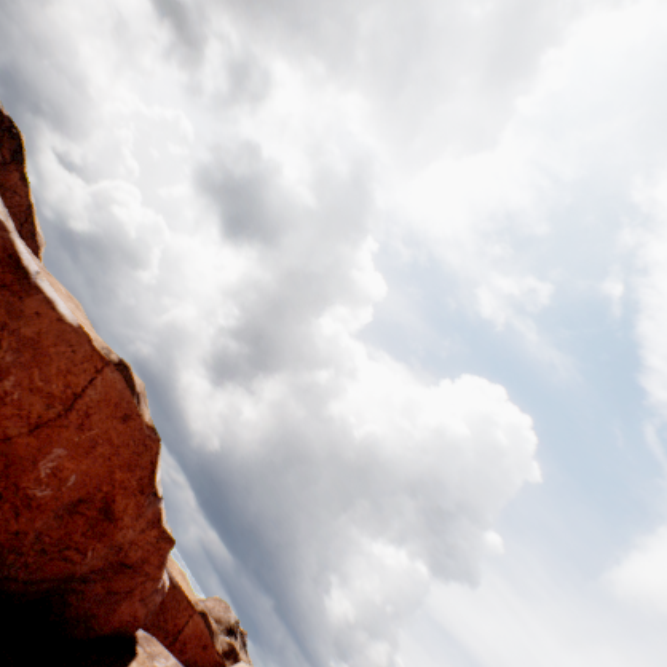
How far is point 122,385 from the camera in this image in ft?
55.7

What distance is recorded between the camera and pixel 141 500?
20924 mm

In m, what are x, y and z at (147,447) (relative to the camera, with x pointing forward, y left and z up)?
(19.38, 7.26, -4.28)

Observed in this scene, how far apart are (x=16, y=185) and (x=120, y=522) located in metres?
46.0

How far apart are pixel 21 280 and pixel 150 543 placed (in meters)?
16.0

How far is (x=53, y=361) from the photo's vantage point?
14.6 metres

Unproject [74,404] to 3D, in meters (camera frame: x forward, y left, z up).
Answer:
(15.80, 8.33, -2.19)

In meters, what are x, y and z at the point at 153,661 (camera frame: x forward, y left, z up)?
(27.95, 9.85, -17.40)

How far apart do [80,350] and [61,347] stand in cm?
61

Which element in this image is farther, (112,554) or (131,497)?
(112,554)

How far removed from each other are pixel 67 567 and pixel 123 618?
7570 millimetres

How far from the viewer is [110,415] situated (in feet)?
56.2

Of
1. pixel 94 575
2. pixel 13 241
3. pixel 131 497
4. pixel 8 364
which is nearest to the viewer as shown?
pixel 13 241

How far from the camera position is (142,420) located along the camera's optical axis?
1875cm

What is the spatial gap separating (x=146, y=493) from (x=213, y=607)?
151 ft

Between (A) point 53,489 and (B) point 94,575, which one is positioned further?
(B) point 94,575

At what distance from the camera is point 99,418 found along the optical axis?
16.8m

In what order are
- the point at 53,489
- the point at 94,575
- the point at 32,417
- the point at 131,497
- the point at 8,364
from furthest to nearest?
the point at 94,575 > the point at 131,497 > the point at 53,489 > the point at 32,417 > the point at 8,364

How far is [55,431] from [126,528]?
7.61 m

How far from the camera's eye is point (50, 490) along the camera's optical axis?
56.0 feet

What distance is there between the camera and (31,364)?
14163mm

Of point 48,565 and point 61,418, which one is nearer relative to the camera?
point 61,418

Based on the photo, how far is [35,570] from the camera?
66.9 ft
